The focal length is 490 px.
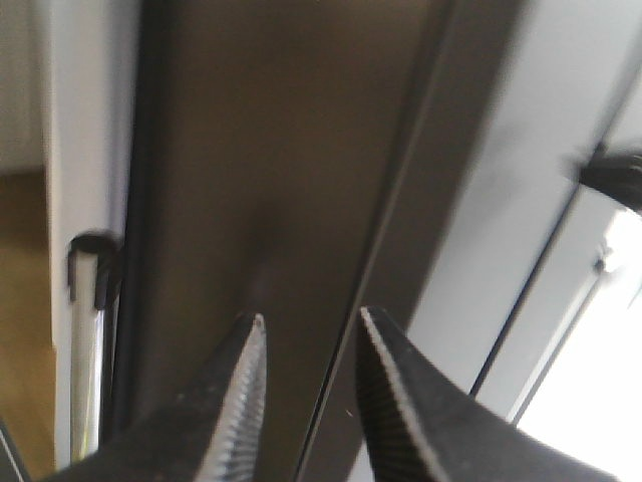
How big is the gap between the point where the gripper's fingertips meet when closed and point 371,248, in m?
0.068

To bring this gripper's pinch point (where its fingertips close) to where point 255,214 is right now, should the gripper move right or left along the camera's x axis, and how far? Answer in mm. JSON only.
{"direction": "left", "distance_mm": 25}

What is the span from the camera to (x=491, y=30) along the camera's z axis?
0.496ft

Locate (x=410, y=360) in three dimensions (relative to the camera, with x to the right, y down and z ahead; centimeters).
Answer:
(1.9, 2.6, 9.2)

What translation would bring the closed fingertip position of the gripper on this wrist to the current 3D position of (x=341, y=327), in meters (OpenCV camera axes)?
(0.013, 0.014, 0.081)

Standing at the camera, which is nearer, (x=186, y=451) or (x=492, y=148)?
(x=186, y=451)

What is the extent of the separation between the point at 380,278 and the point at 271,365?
0.085 m

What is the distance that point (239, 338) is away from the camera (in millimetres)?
100

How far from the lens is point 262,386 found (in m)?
0.114

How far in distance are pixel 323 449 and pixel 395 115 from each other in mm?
161

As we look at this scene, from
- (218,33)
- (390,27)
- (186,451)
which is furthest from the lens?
(218,33)

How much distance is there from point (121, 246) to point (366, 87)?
6.78 inches

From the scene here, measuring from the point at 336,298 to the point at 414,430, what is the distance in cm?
12.6

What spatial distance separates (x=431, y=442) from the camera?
0.066 metres

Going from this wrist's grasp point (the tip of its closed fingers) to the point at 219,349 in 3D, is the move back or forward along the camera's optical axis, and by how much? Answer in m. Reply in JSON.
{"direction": "back", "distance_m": 0.024}

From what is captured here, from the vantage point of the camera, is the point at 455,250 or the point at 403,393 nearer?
the point at 403,393

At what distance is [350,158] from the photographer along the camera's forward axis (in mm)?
177

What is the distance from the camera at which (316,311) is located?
20.7cm

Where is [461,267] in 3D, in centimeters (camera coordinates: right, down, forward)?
(6.0, 1.9, 19.7)

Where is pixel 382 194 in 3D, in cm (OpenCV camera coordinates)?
(2.5, -0.9, 17.2)

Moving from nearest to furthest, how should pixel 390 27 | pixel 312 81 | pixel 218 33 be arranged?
pixel 390 27 < pixel 312 81 < pixel 218 33

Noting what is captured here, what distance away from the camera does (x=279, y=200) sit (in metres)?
0.206

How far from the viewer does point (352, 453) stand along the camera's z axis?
23.6 cm

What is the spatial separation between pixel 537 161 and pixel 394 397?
14.6 cm

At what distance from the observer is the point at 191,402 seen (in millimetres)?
78

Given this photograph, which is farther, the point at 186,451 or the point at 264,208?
the point at 264,208
